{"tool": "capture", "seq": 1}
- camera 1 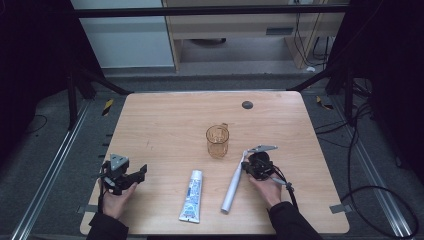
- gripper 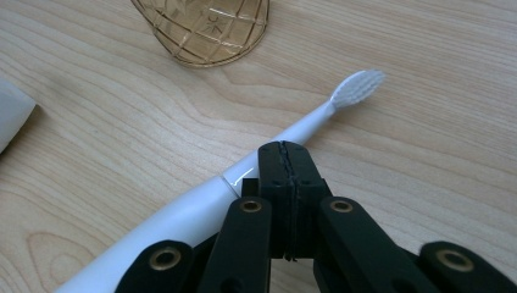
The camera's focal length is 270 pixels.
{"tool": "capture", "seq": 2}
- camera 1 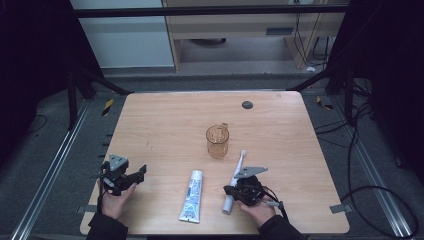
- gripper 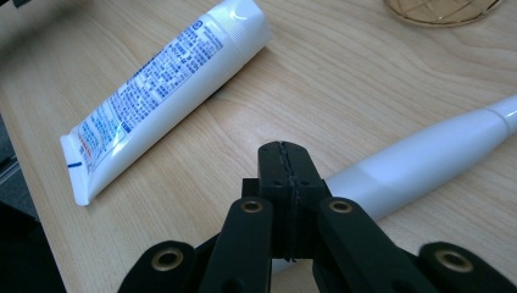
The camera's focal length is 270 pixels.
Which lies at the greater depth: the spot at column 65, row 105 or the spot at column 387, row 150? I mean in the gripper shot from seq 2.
The farther one is the spot at column 65, row 105.
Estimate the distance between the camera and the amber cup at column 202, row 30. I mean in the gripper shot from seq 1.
Its depth is about 5.2 inches.
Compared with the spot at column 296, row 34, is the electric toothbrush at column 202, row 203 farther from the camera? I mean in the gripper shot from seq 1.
No
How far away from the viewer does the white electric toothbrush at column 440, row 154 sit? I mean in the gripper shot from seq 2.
4.5 inches.
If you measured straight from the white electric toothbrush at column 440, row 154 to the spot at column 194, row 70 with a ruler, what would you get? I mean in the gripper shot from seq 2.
Around 5.1 inches, point to point.
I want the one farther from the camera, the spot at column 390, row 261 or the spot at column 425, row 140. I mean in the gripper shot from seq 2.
The more distant is the spot at column 425, row 140.
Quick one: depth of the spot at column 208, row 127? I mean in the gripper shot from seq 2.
Approximately 6.6 inches.
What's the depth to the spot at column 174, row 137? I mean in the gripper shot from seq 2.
The camera is 6.7 inches from the spot at column 174, row 137.
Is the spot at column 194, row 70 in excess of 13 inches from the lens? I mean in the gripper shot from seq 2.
No
